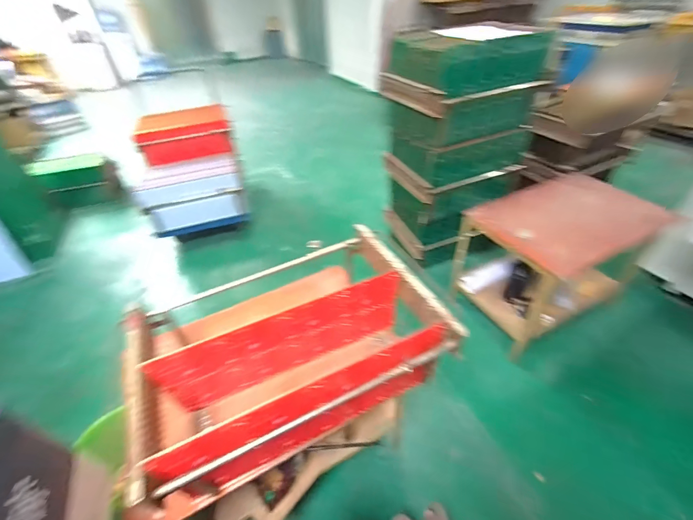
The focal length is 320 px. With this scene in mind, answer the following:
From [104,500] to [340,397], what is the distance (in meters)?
0.435

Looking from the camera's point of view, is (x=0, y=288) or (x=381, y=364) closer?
(x=381, y=364)

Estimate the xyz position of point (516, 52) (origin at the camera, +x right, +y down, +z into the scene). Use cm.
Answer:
(61.6, -75.2, 116.2)

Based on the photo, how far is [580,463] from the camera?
45.77 inches

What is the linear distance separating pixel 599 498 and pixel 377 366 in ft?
3.594

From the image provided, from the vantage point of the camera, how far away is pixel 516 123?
4.545ft

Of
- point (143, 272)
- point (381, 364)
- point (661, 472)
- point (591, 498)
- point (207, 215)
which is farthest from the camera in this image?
point (143, 272)

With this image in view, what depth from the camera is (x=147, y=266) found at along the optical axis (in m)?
2.126

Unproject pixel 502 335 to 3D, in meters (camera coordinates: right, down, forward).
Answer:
(0.693, 0.336, 1.427)

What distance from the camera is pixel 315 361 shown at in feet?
2.683

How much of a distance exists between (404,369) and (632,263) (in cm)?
151.0

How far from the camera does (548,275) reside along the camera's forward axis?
1108mm

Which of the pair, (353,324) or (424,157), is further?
(424,157)

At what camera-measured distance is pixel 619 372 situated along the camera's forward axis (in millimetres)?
1162

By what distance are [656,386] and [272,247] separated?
1.863 metres

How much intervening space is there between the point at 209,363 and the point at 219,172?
1596 millimetres

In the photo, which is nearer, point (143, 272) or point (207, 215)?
point (207, 215)

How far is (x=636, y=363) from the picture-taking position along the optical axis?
45.72 inches

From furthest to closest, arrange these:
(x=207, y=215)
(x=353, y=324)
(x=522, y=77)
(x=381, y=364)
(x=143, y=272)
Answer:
1. (x=143, y=272)
2. (x=207, y=215)
3. (x=522, y=77)
4. (x=353, y=324)
5. (x=381, y=364)

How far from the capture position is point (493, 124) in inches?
51.26

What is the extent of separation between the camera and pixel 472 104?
1.171 m

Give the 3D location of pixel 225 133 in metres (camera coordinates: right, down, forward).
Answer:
(-0.769, -0.802, 2.035)

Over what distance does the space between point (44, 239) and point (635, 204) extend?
10.211 feet
